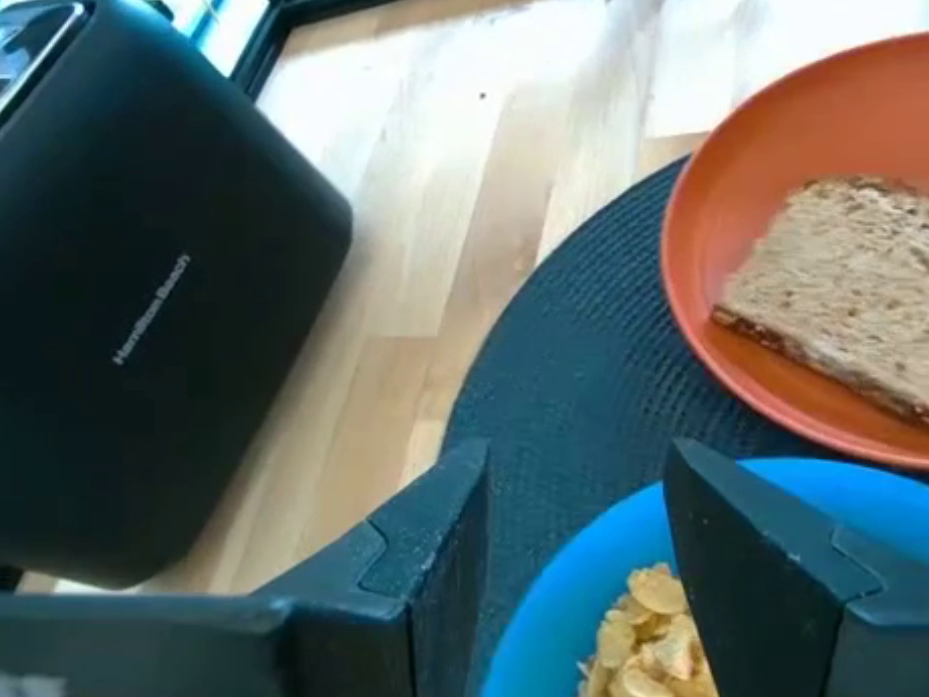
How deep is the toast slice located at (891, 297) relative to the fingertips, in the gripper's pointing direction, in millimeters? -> About 141 millimeters, forward only.
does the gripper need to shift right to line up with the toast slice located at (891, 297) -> yes
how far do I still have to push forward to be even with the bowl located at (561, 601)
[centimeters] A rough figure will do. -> I'd say 7 centimeters.
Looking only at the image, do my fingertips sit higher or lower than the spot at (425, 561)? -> In the image, the fingertips appear higher than the spot at (425, 561).
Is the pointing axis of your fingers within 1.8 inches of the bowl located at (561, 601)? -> no
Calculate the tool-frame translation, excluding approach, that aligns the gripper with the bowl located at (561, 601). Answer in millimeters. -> It's 4 millimeters right and 88 millimeters down in the gripper's frame.
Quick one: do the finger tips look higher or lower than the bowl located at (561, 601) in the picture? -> In the picture, the finger tips appear higher than the bowl located at (561, 601).
